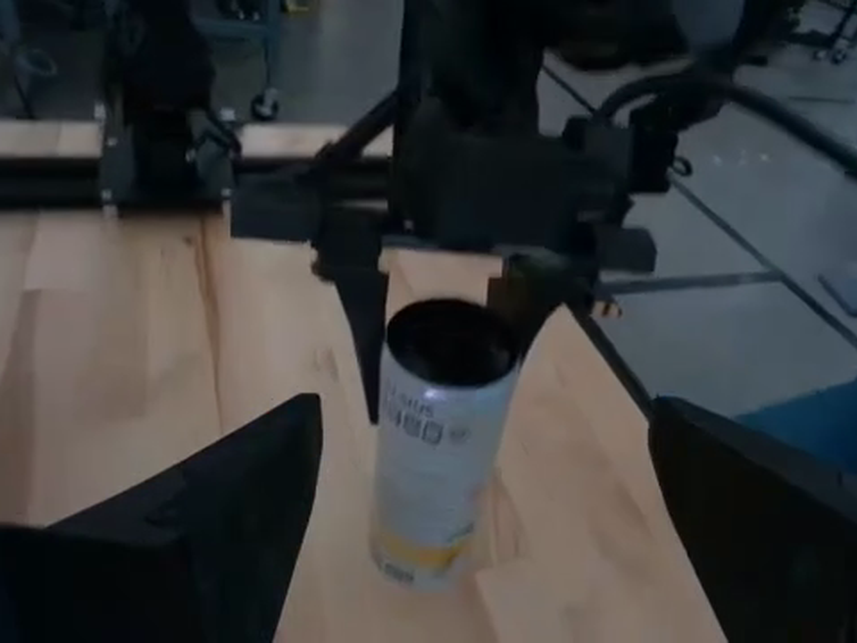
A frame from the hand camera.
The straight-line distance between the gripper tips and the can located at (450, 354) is 5.1 inches.
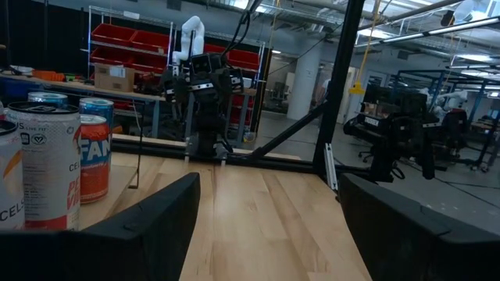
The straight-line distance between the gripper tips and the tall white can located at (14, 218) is 8.0 inches.
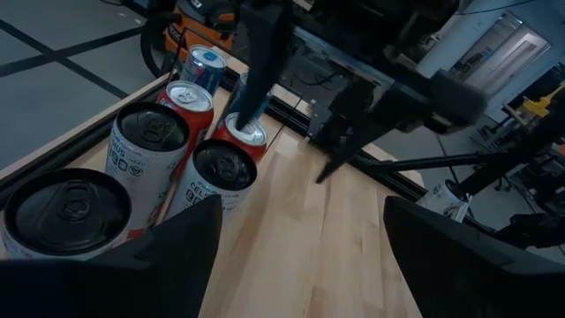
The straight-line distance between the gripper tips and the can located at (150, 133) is 6.3 inches.
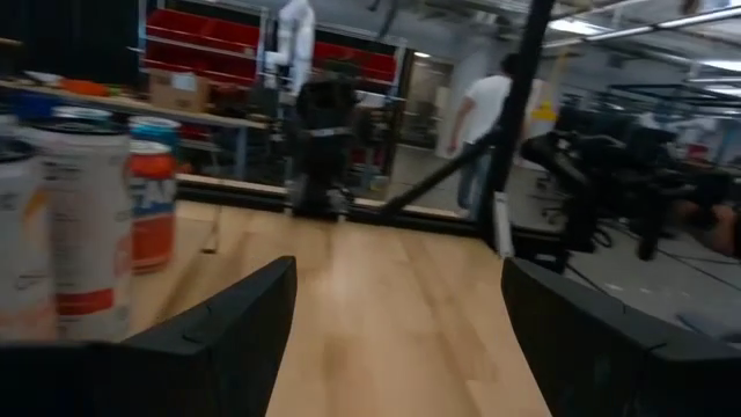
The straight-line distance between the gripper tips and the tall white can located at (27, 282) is 7.3 inches.
